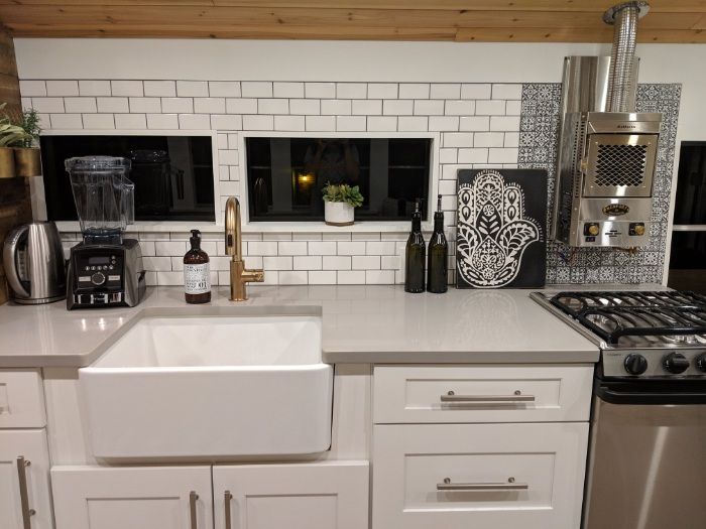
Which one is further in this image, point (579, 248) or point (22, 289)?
point (579, 248)

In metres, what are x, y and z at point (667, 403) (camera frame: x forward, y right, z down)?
(1.53, 0.86, 0.38)

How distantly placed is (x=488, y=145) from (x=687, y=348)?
3.35 feet

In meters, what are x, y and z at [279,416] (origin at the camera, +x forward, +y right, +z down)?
(1.53, -0.20, 0.41)

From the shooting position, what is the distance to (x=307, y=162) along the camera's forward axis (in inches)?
89.0

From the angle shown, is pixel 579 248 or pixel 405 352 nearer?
pixel 405 352

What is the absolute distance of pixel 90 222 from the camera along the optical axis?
2021 millimetres

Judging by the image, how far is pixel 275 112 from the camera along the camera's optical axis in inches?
82.7

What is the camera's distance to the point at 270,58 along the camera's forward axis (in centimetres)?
206

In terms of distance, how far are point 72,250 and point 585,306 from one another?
170cm

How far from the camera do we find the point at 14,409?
1522 mm

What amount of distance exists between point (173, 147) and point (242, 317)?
2.46ft

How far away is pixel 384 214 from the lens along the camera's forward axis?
2320mm

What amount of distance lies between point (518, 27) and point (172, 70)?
1.26 meters

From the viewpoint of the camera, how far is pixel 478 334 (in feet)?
5.49

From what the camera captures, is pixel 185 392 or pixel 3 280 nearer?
pixel 185 392

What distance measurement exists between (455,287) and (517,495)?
834mm

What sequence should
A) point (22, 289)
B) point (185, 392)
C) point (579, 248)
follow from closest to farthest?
point (185, 392), point (22, 289), point (579, 248)

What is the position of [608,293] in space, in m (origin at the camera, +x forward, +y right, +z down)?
(2.04, 0.93, 0.11)

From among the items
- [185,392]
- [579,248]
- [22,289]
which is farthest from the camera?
[579,248]

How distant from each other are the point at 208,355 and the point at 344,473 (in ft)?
2.23

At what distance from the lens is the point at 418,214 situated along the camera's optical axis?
2107 millimetres

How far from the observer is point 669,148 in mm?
2186
